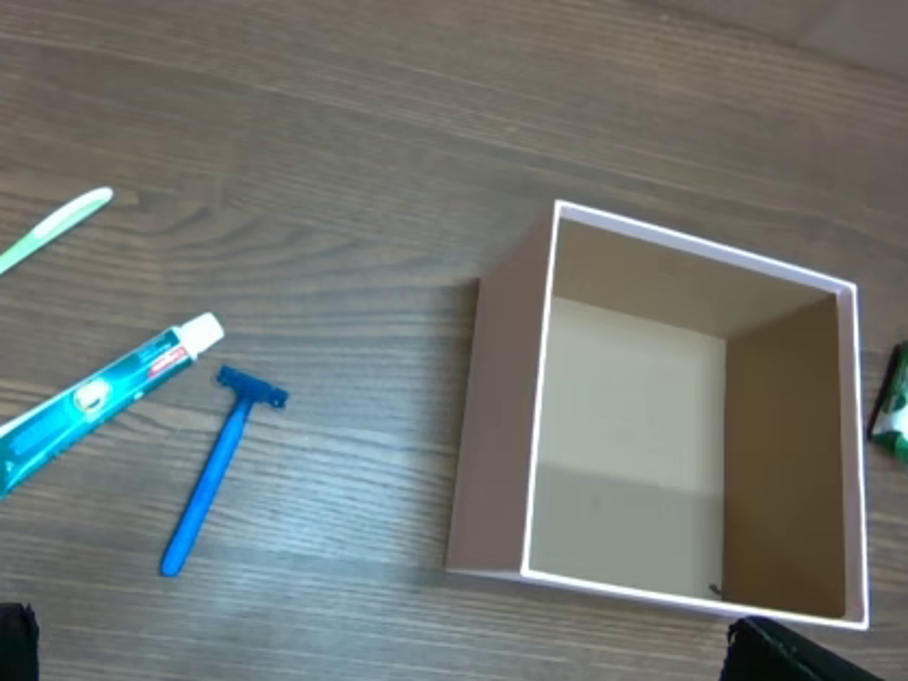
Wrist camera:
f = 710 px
If the toothpaste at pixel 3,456 gets towed away from the middle of the image, which side goes last, right or left?
Answer:
Right
Seen by the camera, which item is not farther right, the white cap at pixel 200,332 or the toothpaste?
Answer:
The toothpaste
